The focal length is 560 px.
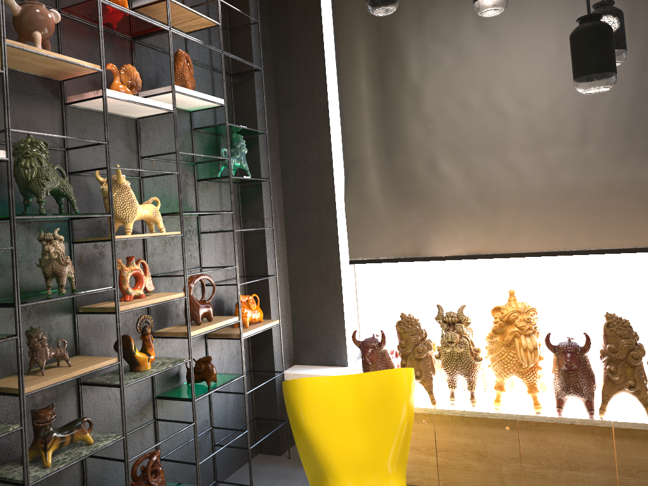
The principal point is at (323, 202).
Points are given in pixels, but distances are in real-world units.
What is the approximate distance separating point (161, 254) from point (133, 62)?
1106mm

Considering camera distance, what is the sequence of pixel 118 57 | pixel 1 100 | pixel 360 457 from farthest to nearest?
1. pixel 118 57
2. pixel 360 457
3. pixel 1 100

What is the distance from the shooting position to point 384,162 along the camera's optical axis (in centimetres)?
396

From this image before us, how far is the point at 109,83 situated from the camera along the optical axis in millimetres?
2999

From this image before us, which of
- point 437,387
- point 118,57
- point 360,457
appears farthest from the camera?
point 437,387

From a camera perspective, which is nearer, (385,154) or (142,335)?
(142,335)

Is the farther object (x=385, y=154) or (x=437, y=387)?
(x=385, y=154)

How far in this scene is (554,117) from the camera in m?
3.49

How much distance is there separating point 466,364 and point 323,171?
5.63 ft

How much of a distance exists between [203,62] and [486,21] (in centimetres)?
190

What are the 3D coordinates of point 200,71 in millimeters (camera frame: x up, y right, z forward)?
(882, -827, 3760)

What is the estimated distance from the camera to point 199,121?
12.1ft

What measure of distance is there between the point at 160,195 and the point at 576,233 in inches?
99.4

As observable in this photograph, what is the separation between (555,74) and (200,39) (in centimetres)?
232

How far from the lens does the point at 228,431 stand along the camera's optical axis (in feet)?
12.2

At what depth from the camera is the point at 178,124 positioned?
3500 mm

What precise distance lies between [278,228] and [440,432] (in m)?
1.80

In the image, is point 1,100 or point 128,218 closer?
point 1,100

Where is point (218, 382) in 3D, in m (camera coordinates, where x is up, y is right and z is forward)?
(-1.06, -0.62, 3.30)

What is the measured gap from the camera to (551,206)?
3487mm

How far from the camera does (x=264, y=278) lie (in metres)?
3.77

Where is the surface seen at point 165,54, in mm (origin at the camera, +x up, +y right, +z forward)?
(908, -974, 3439)

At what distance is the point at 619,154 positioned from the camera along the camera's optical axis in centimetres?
334
